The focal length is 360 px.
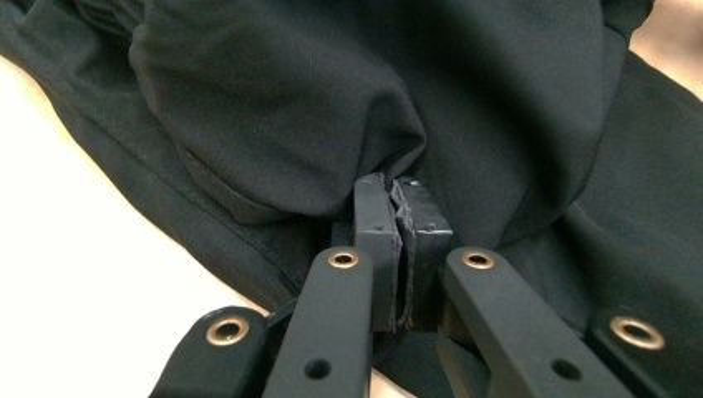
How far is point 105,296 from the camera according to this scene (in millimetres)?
138

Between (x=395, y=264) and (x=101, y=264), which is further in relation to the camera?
(x=101, y=264)

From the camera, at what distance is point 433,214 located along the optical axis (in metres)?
0.090

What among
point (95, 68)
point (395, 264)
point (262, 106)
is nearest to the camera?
point (395, 264)

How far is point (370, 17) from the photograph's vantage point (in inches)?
4.85

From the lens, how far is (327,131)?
11.6 centimetres

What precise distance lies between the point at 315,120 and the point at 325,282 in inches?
2.47

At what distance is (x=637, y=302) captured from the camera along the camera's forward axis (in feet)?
0.543

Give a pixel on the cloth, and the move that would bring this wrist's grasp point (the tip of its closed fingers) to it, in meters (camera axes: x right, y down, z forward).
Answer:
[365, 108], offset (-0.006, -0.030, -0.001)

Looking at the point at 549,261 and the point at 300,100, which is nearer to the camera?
the point at 300,100

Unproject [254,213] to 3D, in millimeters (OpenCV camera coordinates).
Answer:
(-35, 5, 131)

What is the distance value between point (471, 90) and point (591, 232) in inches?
3.88

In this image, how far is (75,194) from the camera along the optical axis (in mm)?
150

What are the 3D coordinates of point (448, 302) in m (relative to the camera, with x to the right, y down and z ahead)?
(0.020, 0.022, 0.076)

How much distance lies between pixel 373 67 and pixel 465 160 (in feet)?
0.180

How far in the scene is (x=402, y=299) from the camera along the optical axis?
0.294ft

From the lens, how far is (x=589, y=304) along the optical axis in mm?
171

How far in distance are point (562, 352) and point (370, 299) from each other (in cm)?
3.0
